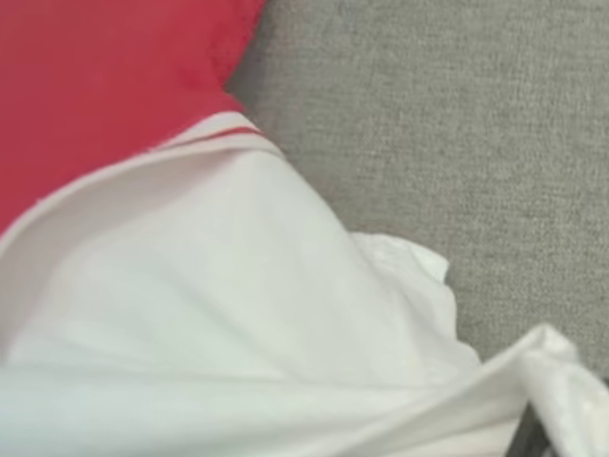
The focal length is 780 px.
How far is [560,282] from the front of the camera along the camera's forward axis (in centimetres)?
17.5

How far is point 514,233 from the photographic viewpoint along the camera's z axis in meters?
0.186

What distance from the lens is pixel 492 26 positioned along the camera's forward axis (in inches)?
9.06

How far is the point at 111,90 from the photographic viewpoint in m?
0.213

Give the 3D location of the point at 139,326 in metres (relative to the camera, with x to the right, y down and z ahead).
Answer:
(-0.028, 0.018, 0.150)

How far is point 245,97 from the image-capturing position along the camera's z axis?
23.7 cm

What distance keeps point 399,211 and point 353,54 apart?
5.9cm

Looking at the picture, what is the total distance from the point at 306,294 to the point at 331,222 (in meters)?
0.018

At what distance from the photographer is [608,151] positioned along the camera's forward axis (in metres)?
0.192

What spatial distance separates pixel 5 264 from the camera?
168 mm

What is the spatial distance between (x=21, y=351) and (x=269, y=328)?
0.145ft

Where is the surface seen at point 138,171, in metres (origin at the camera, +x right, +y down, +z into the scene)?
(-0.031, -0.011, 0.177)

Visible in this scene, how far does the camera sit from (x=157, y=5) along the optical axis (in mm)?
237

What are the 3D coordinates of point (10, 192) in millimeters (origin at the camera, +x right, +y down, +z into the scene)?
(-61, -7, 197)

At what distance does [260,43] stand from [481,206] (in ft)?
0.300

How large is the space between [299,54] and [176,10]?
1.31 inches

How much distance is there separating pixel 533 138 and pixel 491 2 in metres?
0.056

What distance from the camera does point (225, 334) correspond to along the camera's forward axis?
0.143 m
